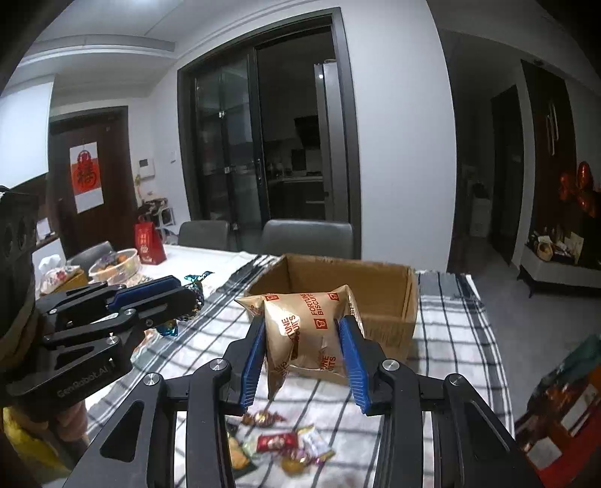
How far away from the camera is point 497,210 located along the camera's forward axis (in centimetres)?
225.8

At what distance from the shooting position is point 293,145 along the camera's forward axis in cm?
354.1

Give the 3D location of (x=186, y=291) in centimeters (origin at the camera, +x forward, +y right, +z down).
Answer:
(13.4, -7.5, 2.1)

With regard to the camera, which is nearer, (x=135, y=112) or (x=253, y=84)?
(x=253, y=84)

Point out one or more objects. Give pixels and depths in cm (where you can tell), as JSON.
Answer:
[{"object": "white bowl", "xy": [117, 263]}, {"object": "candy", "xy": [195, 293], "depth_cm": 14.0}, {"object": "red gift bag", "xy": [150, 244], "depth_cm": 82.7}]

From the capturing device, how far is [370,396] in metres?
0.067

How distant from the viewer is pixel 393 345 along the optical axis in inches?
9.77

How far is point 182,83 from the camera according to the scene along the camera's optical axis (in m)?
1.455

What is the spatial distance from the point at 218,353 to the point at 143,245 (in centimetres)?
72.9

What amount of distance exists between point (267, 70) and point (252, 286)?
12.121 ft

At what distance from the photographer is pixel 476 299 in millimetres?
457

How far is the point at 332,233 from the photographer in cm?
78.3

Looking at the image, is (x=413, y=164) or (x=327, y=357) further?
(x=413, y=164)

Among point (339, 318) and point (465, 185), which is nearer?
point (339, 318)

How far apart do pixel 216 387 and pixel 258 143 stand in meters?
1.768

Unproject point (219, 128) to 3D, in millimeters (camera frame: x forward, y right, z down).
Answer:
(1643, -715, -1096)

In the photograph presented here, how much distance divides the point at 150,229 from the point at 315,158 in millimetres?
3220

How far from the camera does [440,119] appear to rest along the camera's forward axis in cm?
96.2
